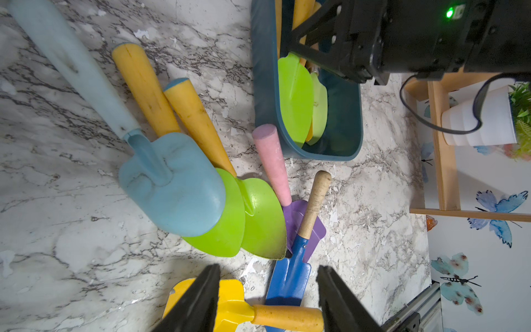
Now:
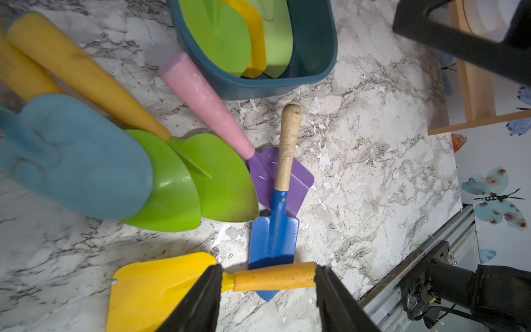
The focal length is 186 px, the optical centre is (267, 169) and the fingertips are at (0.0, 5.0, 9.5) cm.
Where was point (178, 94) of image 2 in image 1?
[261, 152]
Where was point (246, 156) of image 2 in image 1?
[284, 204]
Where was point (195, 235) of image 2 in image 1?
[231, 263]
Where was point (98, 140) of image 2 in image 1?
[199, 173]
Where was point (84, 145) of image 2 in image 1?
[189, 174]
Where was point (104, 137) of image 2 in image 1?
[204, 171]
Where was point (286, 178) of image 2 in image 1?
[310, 228]
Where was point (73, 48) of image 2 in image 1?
[200, 104]
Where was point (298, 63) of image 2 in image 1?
[328, 139]
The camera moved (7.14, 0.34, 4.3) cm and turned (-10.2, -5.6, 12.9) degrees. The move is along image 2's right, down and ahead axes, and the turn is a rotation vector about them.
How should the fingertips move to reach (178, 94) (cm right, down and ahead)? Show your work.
Match in image 1: (261, 152)
Lens distortion: small
With the camera's turn undone = (261, 152) rotated by (10.2, 5.6, -12.9) degrees = (272, 118)
Disparity in x = 272 − 178 = 94 px
Pixels from centre = 272 − 267 = 5 px
Depth = (focal length × move right − pixels from centre × move ahead) ÷ disparity = (186 × 7.14 − 5 × 4.3) ÷ 94 = (1328.04 − 21.5) ÷ 94 = 1306.54 ÷ 94 = 13.9 cm
Right of the camera ≈ -6.7 cm
Down from the camera ≈ -5.2 cm
From the fingertips = (right, down, depth) − fingertips = (-6.7, -5.2, 13.9) − (0.0, 5.0, 9.5) = (-6.7, -10.2, 4.4) cm
Between the fingers? no
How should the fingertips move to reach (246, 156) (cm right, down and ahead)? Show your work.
Match in image 1: (284, 204)
Lens distortion: small
With the camera's turn undone = (284, 204) rotated by (10.2, 5.6, -12.9) degrees = (306, 164)
Disparity in x = 306 − 246 = 60 px
Pixels from centre = 306 − 267 = 39 px
Depth = (focal length × move right − pixels from centre × move ahead) ÷ disparity = (186 × 7.14 − 39 × 4.3) ÷ 60 = (1328.04 − 167.7) ÷ 60 = 1160.34 ÷ 60 = 19.3 cm
Right of the camera ≈ -2.2 cm
Down from the camera ≈ -1.2 cm
From the fingertips = (right, down, depth) − fingertips = (-2.2, -1.2, 19.3) − (0.0, 5.0, 9.5) = (-2.2, -6.2, 9.8) cm
Between the fingers? no
